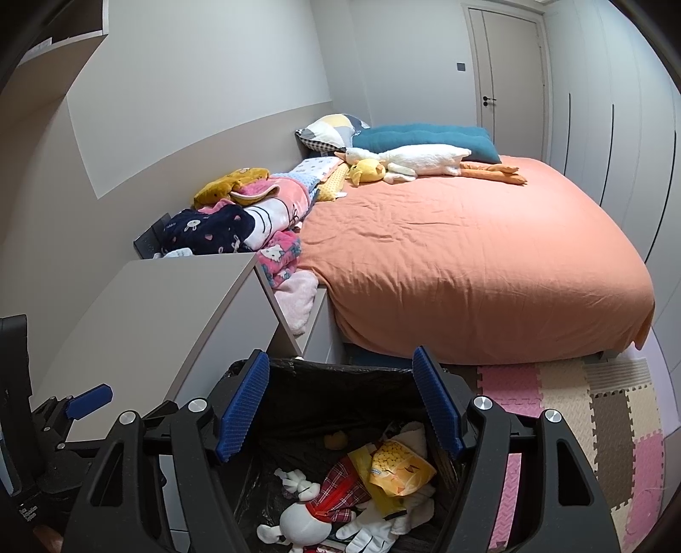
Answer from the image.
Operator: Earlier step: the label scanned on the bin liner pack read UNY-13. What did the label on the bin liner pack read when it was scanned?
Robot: The label read UNY-13.
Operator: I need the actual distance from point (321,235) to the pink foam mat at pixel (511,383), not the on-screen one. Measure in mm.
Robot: 975
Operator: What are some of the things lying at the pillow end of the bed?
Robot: Pillows and stuffed toys
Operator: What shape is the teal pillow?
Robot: It is long and roughly rectangular.
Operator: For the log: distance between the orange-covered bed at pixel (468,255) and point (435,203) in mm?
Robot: 398
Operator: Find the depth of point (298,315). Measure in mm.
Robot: 720
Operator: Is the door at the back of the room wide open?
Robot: No, it's closed.
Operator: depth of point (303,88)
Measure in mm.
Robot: 1643
